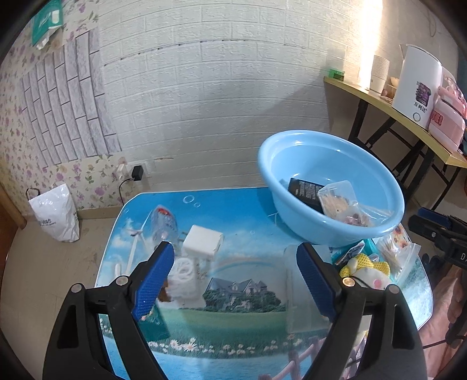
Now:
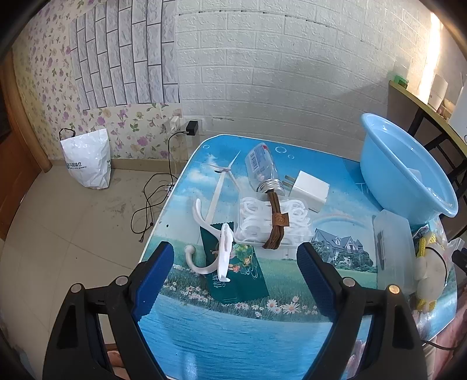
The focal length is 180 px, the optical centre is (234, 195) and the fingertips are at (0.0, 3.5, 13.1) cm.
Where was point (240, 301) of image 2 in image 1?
[151, 340]
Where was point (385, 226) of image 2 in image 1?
[289, 262]
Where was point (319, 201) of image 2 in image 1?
[207, 254]
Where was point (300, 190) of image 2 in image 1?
[189, 247]
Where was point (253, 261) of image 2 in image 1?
[154, 312]
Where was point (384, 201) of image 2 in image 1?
[297, 230]
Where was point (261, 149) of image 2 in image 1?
[157, 213]
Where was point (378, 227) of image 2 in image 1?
[286, 263]
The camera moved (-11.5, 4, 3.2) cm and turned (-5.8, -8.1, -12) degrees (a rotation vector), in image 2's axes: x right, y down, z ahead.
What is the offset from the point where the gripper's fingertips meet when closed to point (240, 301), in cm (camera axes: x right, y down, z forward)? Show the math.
Match in image 1: (151, 340)
Lens distortion: too large to triangulate
Depth by eye ≈ 14.1 cm
Right of the camera ≈ 0.6 cm
Down from the camera ≈ 9.5 cm
Offset = (right, down, depth) - fingertips = (0.6, 9.5, 14.1) - (0.0, 3.5, 13.1) = (0.6, 6.0, 1.0) cm
Between the fingers? no
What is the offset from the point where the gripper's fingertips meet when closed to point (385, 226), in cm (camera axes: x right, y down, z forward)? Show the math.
Match in image 1: (289, 262)
Lens distortion: too large to triangulate
Depth by eye ≈ 16.7 cm
Right of the camera ≈ 19.4 cm
Down from the camera ≈ 4.0 cm
Offset = (right, down, depth) - fingertips = (19.4, 4.0, 16.7) - (0.0, 3.5, 13.1) = (19.4, 0.5, 3.6) cm
Between the fingers? no
